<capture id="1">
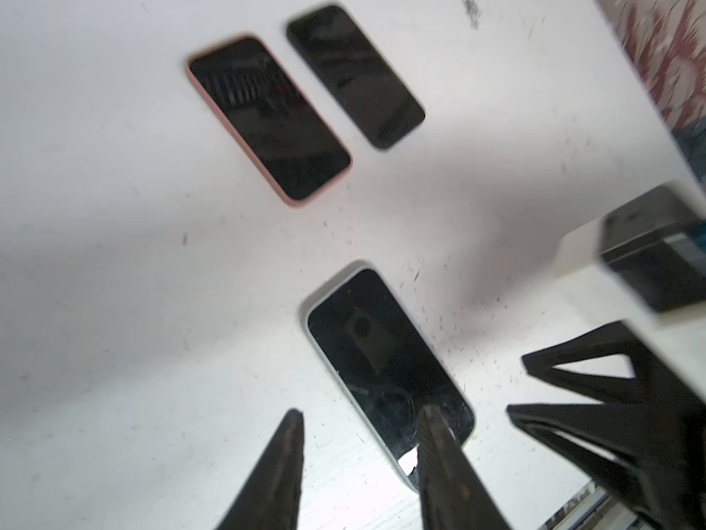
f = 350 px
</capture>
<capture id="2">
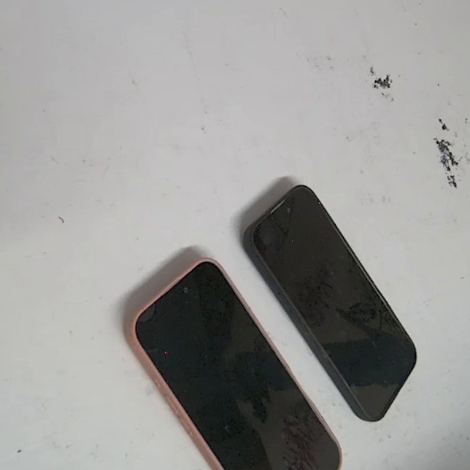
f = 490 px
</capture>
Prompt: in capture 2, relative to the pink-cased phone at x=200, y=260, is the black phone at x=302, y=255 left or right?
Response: right

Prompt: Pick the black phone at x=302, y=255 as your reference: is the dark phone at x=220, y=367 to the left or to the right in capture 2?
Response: left

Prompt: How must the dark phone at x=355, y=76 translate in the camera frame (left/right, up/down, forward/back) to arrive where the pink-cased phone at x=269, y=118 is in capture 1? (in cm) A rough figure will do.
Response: 7 cm to the left, 5 cm down, 5 cm back

